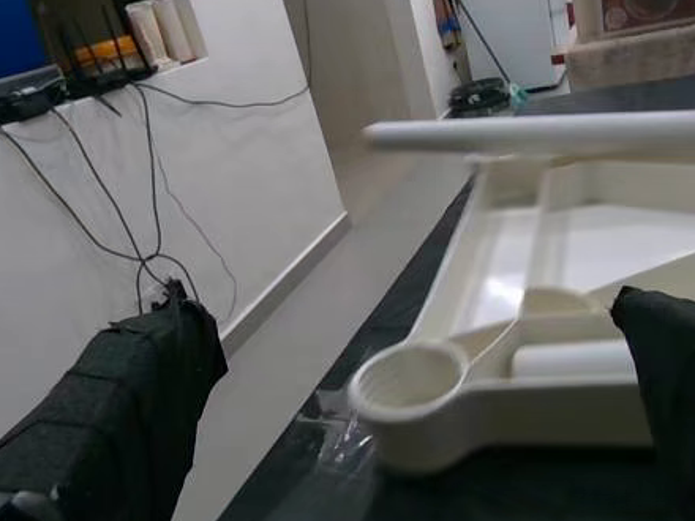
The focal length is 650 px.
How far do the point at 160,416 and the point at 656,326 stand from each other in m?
0.069

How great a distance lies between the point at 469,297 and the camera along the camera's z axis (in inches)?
14.47

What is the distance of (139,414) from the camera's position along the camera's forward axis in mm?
77

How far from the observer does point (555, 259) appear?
0.382 metres

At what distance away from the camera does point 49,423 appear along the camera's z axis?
0.227 ft

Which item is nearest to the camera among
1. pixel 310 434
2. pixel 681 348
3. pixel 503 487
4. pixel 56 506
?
pixel 56 506

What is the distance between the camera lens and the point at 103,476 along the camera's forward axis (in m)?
0.069

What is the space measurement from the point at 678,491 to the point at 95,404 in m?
0.075

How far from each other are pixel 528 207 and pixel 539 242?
0.230 feet

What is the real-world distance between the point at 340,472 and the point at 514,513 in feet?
0.267

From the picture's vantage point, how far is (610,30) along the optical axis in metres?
1.076

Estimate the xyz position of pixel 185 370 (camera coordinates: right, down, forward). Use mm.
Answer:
(-23, 15, 93)

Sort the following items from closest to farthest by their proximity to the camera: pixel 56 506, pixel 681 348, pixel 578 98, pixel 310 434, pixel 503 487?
pixel 56 506 < pixel 681 348 < pixel 503 487 < pixel 310 434 < pixel 578 98

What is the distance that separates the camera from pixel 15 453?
6.5 centimetres

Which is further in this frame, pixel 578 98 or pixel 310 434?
pixel 578 98

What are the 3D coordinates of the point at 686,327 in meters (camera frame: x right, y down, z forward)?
(0.045, 0.009, 0.083)

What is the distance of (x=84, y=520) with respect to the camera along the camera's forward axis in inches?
2.57

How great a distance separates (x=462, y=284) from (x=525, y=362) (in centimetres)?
10.3

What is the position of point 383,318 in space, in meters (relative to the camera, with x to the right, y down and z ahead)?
(0.022, 0.035, 0.397)

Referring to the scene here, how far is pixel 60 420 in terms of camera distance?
7.0 centimetres

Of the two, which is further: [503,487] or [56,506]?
[503,487]

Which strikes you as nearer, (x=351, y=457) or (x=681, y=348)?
(x=681, y=348)
